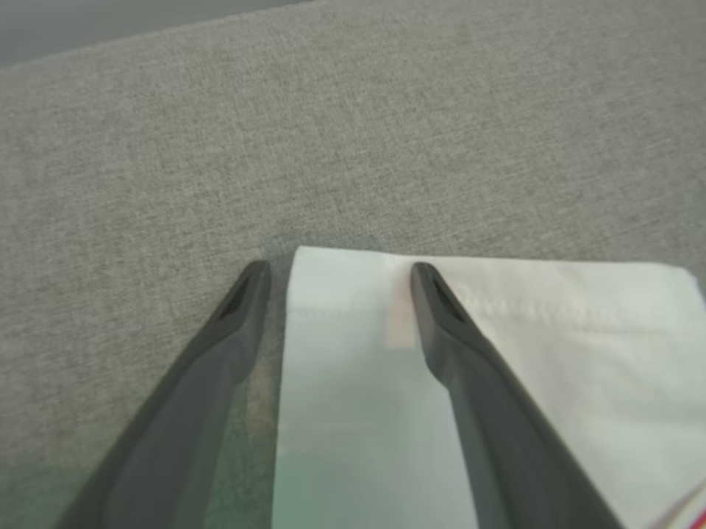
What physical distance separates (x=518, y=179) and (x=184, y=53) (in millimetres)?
115

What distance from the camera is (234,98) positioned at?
0.350ft

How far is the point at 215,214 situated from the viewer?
96 millimetres

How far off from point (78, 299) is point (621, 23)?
0.214m

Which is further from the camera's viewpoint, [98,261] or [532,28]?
[532,28]

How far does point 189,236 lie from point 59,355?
0.043 m

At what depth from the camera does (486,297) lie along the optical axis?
10.4 centimetres

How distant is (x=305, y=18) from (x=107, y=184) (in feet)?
0.286

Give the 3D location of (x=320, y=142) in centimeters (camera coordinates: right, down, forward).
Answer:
(-1.0, -3.7, 10.6)

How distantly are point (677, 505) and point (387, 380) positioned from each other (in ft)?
0.277

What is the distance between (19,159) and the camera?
94mm

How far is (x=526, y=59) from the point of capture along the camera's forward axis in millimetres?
127

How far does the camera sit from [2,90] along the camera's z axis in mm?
101

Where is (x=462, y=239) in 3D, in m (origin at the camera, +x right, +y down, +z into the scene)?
(0.032, -0.008, 0.105)

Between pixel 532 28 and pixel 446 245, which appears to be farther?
pixel 532 28

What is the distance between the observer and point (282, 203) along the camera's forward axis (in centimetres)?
9.9

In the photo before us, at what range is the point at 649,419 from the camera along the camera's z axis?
10.2 cm

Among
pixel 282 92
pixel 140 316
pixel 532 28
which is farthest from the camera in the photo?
pixel 532 28

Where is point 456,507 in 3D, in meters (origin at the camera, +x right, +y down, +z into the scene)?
(0.025, 0.059, 0.089)

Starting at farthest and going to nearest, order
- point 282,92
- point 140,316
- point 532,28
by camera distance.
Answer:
point 532,28 > point 282,92 > point 140,316

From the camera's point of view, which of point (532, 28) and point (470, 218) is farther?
point (532, 28)

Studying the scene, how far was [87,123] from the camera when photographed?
99mm

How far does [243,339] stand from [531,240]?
86 mm
